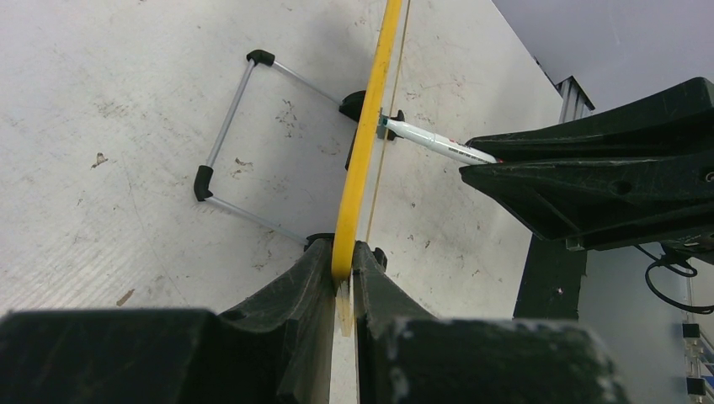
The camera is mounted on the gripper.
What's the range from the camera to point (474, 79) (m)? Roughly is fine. Around 0.54 m.
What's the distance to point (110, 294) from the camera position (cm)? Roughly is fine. Around 22 cm.
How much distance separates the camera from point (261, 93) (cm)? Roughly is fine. Around 32 cm.
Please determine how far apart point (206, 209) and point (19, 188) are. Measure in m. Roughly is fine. Around 0.11 m.
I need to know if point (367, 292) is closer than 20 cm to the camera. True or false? True.
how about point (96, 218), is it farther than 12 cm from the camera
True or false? True.
